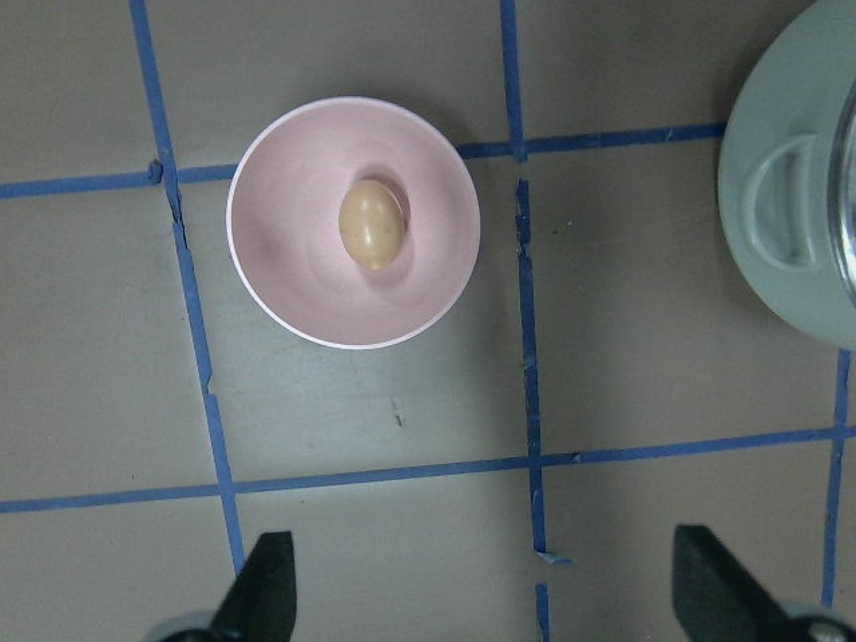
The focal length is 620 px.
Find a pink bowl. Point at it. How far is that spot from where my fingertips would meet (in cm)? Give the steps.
Where the fingertips would meet: pixel (479, 545), depth ≈ 16.0 cm
Pink bowl: pixel (296, 174), depth ≈ 40.5 cm
Forward = object depth − fingertip depth = 40.5 − 16.0 = 24.5 cm
Right of the fingertips ≈ -10.1 cm
Down from the fingertips ≈ -15.5 cm
Straight-line distance = √(forward² + right² + down²) = √(24.5² + (-10.1)² + (-15.5)²) = 30.7 cm
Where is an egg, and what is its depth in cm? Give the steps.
Pixel: (369, 213)
Edge pixels: (371, 179), (371, 269)
Size in pixels = 269 − 179 = 90 px
Real size ≈ 5.7 cm
Distance from the camera = focal length × real size / size in pixels = 620 × 5.7 / 90 = 39.3 cm
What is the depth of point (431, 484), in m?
0.487
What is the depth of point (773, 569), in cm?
52.0
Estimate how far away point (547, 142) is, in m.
0.424
